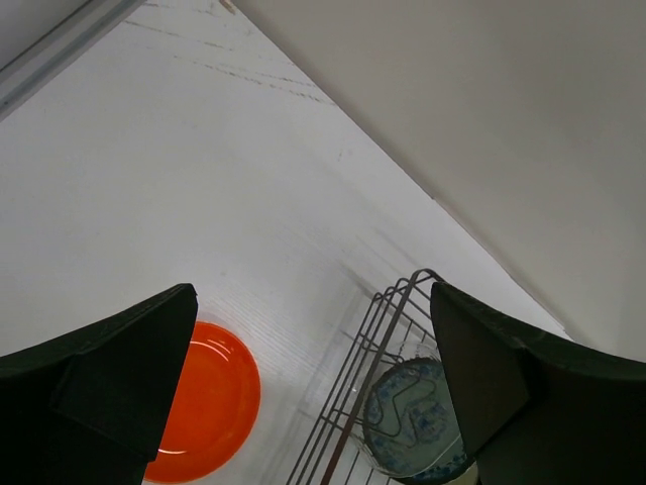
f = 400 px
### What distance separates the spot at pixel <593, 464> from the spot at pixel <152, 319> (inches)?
~4.3 inches

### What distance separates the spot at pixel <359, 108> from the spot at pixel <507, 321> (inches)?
~20.5 inches

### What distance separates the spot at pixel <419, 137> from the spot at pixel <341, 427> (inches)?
~15.9 inches

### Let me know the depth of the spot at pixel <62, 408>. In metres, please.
It's about 0.075 metres away.

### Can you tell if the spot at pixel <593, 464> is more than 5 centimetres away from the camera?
Yep.

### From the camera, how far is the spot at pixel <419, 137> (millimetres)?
Approximately 567 millimetres.

